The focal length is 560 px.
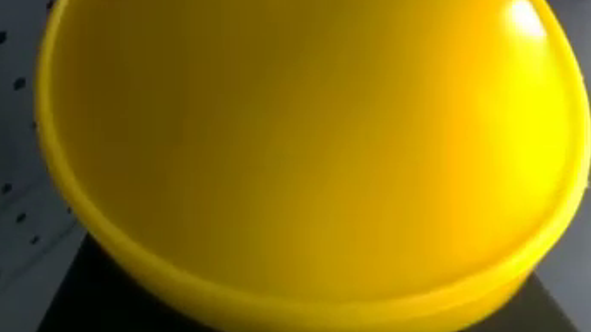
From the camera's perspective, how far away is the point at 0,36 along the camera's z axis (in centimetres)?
20.0

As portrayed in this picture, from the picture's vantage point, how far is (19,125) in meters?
0.23

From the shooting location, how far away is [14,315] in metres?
0.27

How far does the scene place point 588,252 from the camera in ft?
1.03

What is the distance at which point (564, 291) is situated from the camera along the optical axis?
0.981 feet

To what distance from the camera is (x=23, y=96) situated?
0.734 ft

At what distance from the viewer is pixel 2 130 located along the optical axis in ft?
0.74
